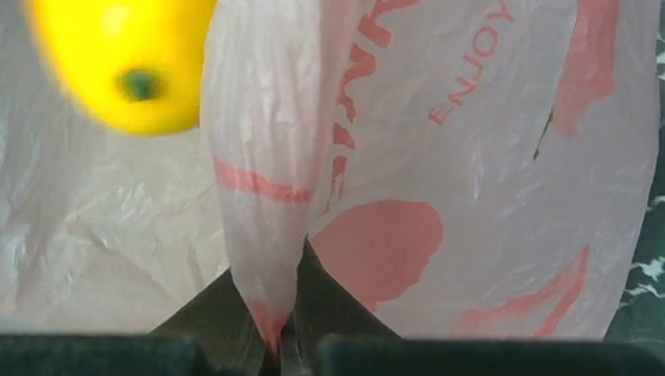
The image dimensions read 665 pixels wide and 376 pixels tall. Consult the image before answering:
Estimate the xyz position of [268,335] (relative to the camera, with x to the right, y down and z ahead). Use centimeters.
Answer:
(-0.9, 2.0, 8.1)

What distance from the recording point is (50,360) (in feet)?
0.109

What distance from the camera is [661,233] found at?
0.320 m

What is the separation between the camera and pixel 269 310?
0.090m

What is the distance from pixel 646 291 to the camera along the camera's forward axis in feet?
1.071

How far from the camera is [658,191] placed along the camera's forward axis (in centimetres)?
31.7

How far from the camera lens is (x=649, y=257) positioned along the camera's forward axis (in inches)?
12.74

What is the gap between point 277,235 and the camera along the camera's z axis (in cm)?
10.2

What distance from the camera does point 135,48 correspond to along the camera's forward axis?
0.375ft

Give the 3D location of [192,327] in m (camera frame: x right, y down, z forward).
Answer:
(-0.020, 0.019, 0.083)

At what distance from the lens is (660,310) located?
325mm

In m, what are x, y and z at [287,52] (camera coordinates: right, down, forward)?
(-0.008, -0.023, 0.098)
